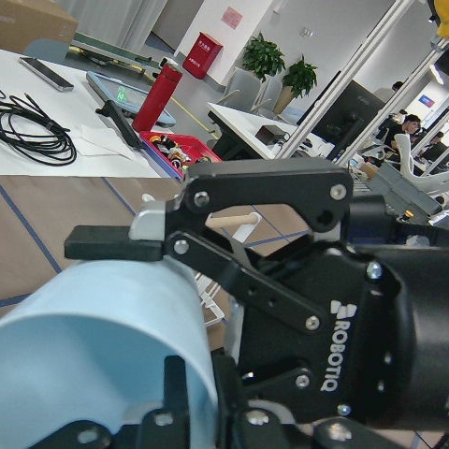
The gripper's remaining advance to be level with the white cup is 1.2 inches.
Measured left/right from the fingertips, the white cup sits 2.1 inches left.
